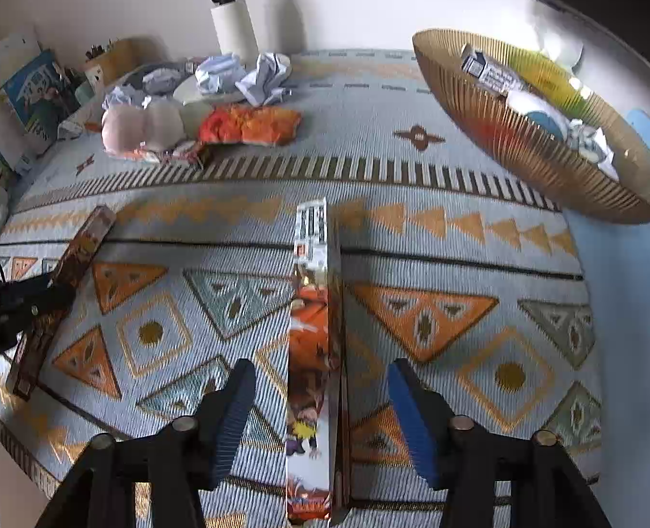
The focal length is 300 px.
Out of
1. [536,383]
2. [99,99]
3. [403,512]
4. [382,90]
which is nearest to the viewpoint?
[403,512]

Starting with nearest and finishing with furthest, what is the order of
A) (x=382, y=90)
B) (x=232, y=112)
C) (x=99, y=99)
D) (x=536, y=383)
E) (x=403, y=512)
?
(x=403, y=512), (x=536, y=383), (x=232, y=112), (x=382, y=90), (x=99, y=99)

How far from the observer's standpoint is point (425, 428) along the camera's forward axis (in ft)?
0.227

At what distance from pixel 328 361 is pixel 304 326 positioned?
1.8cm

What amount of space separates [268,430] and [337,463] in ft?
0.137

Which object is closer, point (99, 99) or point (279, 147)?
point (279, 147)

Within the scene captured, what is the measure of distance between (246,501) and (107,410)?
3.90 inches

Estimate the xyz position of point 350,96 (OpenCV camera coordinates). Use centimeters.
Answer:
(2.7, -17.5, 27.4)

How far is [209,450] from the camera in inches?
2.44

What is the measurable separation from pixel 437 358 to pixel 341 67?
0.361 m

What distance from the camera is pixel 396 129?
9.21 inches

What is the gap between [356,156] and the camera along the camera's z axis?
21.5 centimetres

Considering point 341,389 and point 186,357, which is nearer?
point 341,389

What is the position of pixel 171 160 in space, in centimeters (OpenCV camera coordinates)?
(-13.4, -9.4, 22.6)

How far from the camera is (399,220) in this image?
0.585 ft

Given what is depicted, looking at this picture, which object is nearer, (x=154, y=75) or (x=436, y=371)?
(x=436, y=371)

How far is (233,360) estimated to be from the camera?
0.139m

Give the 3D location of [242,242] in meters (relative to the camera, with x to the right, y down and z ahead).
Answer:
(-0.051, -0.014, 0.179)

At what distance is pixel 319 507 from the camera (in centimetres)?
7.6

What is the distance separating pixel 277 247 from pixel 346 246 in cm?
4.1

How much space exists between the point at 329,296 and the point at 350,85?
27.0 cm

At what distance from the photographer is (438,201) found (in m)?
0.186

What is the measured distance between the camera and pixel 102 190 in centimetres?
23.8
